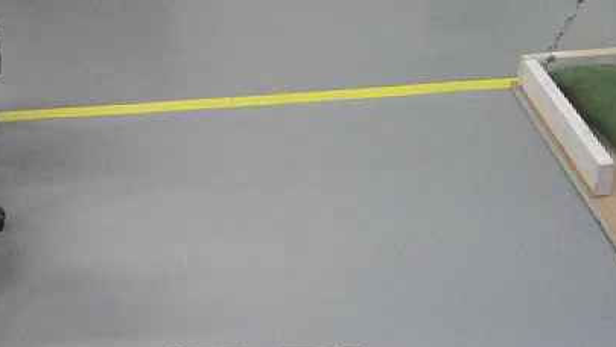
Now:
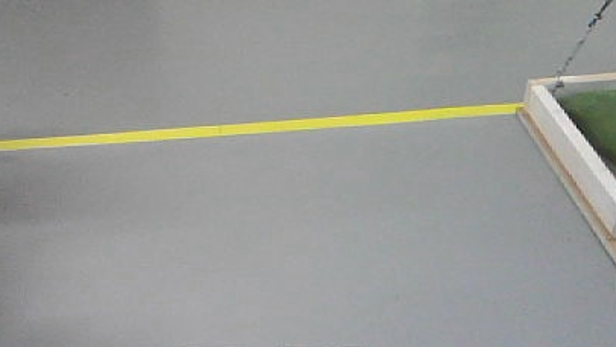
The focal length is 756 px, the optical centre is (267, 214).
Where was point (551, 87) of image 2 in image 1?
[543, 61]
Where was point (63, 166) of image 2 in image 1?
[85, 133]
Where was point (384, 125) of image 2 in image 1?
[386, 97]
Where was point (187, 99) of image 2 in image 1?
[201, 74]
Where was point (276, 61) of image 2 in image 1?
[285, 40]
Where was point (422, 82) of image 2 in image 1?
[423, 59]
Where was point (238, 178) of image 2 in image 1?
[248, 144]
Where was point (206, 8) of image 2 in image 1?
out of view
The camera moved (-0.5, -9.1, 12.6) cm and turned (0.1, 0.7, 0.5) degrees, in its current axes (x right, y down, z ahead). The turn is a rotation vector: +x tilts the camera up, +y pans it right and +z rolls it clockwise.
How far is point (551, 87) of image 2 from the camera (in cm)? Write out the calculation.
Same point in image 1: (543, 61)
Lens distortion: small
Without the rotation = (543, 61) rotated by (-0.1, -0.7, -0.5) degrees = (531, 61)
Shift in y = 61 − 87 = -26 px
Pixels from centre = 61 − 214 = -153 px
Depth = (focal length × move down − pixels from centre × move ahead) / shift = (756 × (-9.1) − (-153) × 12.6) / (-26) = (-6879.6 − (-1927.8)) / (-26) = -4951.8 / (-26) = 190.5 cm
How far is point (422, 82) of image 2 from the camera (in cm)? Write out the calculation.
Same point in image 1: (423, 59)
Lens distortion: small
Without the rotation = (423, 59) rotated by (-0.1, -0.7, -0.5) degrees = (412, 59)
Shift in y = 59 − 82 = -23 px
Pixels from centre = 59 − 214 = -155 px
Depth = (focal length × move down − pixels from centre × move ahead) / shift = (756 × (-9.1) − (-155) × 12.6) / (-23) = (-6879.6 − (-1953)) / (-23) = -4926.6 / (-23) = 214.2 cm
